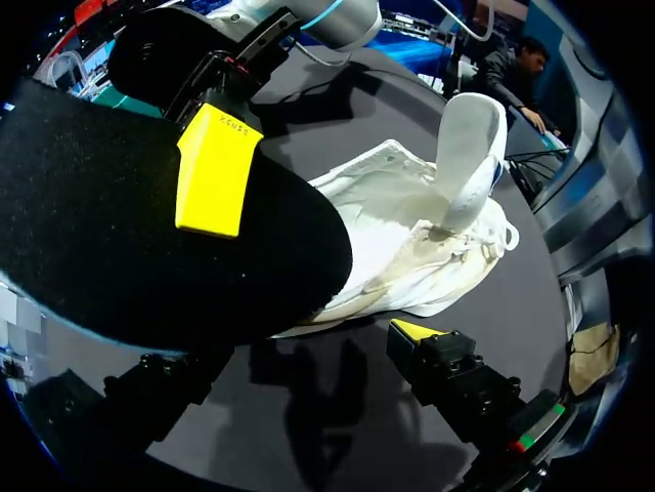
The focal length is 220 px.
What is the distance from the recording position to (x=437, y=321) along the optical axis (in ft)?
0.593

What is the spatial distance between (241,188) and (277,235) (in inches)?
0.87

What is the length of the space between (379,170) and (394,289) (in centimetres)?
7.1

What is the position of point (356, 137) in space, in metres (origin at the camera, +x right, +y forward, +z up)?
(0.052, 0.284, 0.155)

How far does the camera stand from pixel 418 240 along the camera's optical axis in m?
0.095

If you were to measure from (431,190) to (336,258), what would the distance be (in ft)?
0.303

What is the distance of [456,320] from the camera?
181mm

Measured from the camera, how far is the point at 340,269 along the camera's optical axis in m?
0.102

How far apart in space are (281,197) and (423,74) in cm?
289.4

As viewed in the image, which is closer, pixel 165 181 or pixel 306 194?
pixel 165 181

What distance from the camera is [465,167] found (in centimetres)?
9.8

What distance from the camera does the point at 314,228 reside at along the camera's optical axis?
0.095m

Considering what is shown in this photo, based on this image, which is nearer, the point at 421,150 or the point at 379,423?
the point at 379,423

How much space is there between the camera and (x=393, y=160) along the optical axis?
116 millimetres

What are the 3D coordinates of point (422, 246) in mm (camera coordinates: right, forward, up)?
(49, 98, -1)

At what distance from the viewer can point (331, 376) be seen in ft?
0.529

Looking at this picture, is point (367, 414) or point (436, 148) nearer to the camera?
point (367, 414)
